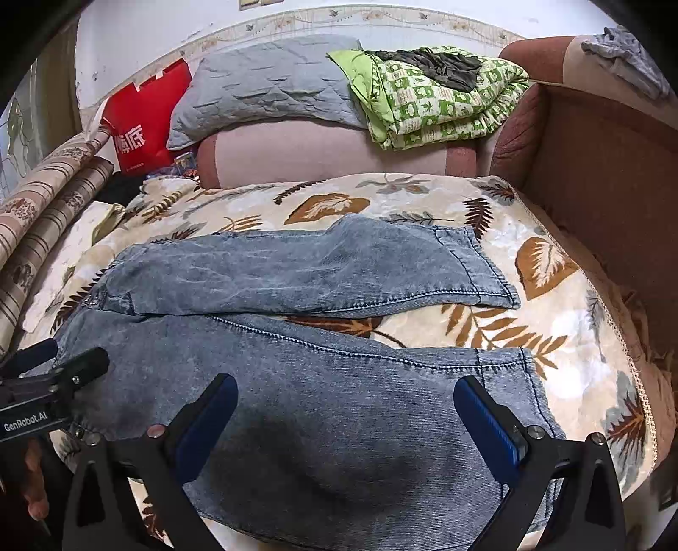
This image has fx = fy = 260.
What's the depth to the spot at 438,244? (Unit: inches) 11.4 in
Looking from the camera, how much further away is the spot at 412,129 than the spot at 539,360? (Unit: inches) 10.2 in
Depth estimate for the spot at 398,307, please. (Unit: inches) 9.9 in
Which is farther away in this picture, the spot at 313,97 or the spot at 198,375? the spot at 313,97
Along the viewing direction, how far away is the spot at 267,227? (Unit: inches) 16.0 in
